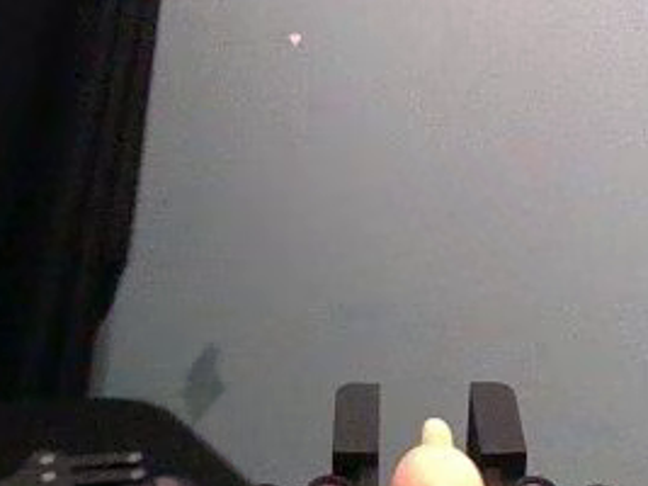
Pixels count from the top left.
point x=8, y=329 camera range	106.0 cm
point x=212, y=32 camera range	92.8 cm
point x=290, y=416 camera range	79.4 cm
